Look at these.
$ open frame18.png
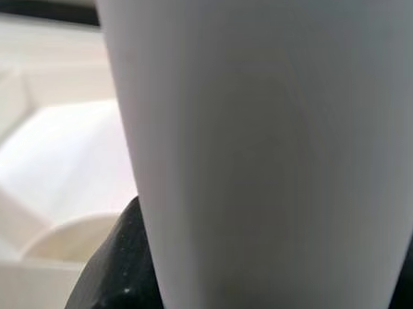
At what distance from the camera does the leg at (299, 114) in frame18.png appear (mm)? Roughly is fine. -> 46 mm.
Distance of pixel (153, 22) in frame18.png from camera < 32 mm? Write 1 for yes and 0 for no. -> 0
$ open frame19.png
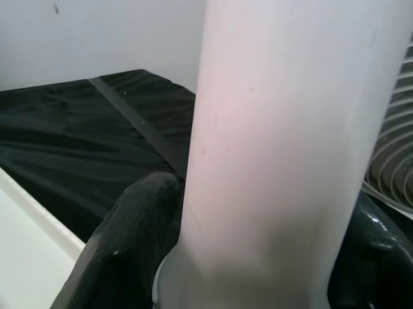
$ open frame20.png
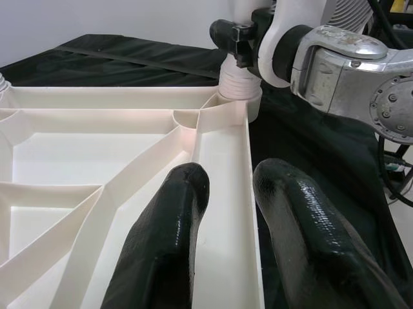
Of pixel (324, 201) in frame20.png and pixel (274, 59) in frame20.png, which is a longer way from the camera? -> Pixel (274, 59) in frame20.png.
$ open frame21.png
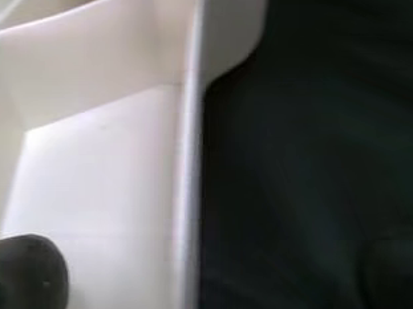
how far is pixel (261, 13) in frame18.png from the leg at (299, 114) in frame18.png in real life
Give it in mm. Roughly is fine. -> 13 mm.
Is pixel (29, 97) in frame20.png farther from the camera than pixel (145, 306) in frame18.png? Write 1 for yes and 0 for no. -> 1
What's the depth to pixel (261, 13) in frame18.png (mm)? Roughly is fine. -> 42 mm.
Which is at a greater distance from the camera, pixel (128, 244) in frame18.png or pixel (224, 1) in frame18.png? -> Pixel (128, 244) in frame18.png.
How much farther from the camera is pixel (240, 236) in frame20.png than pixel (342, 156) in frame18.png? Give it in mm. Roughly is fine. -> 124 mm.
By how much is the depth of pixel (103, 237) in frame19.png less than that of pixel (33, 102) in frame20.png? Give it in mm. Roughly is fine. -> 231 mm.
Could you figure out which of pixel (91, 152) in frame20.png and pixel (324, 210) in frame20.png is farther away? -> Pixel (91, 152) in frame20.png.
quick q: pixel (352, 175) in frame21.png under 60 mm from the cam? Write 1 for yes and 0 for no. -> 0
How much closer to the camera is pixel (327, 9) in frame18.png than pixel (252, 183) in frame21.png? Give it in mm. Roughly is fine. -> 98 mm.
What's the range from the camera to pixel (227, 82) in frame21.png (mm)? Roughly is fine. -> 167 mm.
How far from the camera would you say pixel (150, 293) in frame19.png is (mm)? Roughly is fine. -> 66 mm.
